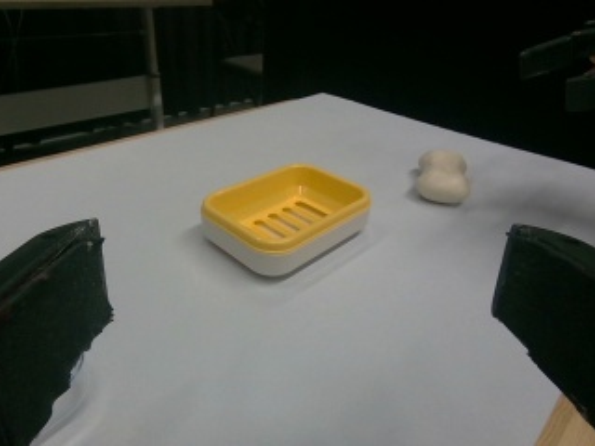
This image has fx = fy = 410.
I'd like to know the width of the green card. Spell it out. green card not found
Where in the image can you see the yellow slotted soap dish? (287, 218)
